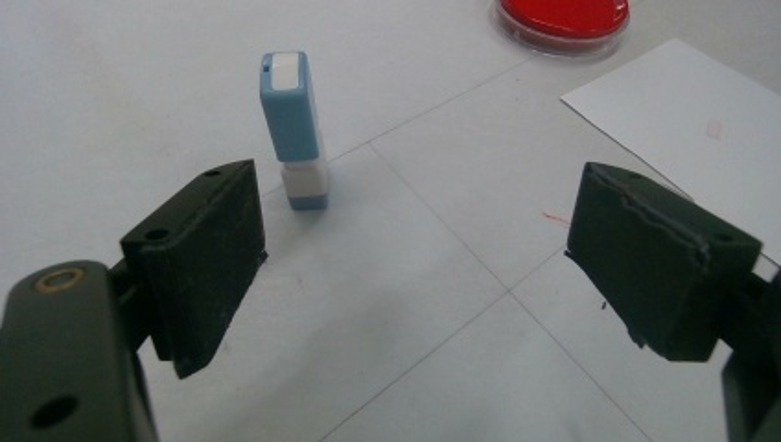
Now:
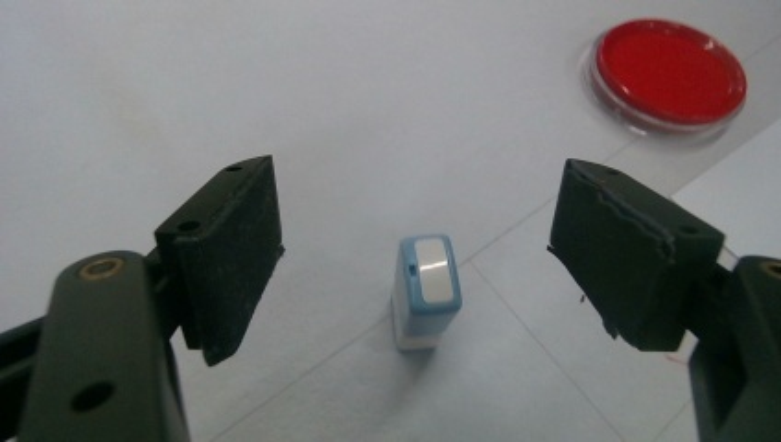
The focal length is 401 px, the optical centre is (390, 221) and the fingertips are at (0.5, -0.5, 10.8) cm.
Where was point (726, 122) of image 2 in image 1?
[618, 34]
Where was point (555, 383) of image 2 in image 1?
[437, 234]
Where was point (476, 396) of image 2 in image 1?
[361, 244]
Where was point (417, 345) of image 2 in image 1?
[305, 192]
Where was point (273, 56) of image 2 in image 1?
out of view
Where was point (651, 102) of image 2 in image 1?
[545, 20]
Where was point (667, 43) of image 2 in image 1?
out of view
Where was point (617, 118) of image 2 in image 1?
[517, 40]
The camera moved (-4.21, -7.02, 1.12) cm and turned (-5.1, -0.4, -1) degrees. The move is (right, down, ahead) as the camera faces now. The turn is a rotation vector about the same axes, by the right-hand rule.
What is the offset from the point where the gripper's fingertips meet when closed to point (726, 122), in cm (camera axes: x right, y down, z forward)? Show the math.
In image 1: (618, 34)
Lens distortion: small
Corrected for the turn = (618, 34) rotated by (5.1, 0.4, 1) degrees = (636, -8)
Parallax in y = -8 - 122 = -130 px
Pixels from centre = -8 - 221 = -229 px
Depth = (focal length * move down - pixels from centre * move ahead) / parallax = (401 * (-7.02) - (-229) * 1.12) / (-130) = (-2815.02 - (-256.48)) / (-130) = -2558.54 / (-130) = 19.7 cm
Right of the camera: about 16.7 cm
Down from the camera: about -4.9 cm
From the fingertips = (right, down, depth) - fingertips = (16.7, -4.9, 19.7) - (0.5, -0.5, 10.8) = (16.2, -4.4, 8.9) cm
Would closing now pinch that exact spot? no
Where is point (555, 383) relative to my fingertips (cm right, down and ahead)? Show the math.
In image 1: (437, 234)
Lens distortion: small
Corrected for the turn = (437, 234) rotated by (5.1, 0.4, 1) degrees = (440, 199)
Parallax in y = 199 - 383 = -184 px
Pixels from centre = 199 - 221 = -22 px
Depth = (focal length * move down - pixels from centre * move ahead) / parallax = (401 * (-7.02) - (-22) * 1.12) / (-184) = (-2815.02 - (-24.64)) / (-184) = -2790.38 / (-184) = 15.2 cm
Right of the camera = (x - centre x) * depth / focal length = (555 - 390) * 15.2 / 401 = 6.3 cm
Down from the camera = (y - centre y) * depth / focal length = (383 - 221) * 15.2 / 401 = 6.1 cm
From the fingertips = (right, down, depth) - fingertips = (6.3, 6.1, 15.2) - (0.5, -0.5, 10.8) = (5.8, 6.6, 4.4) cm
Would closing now pinch that exact spot? no
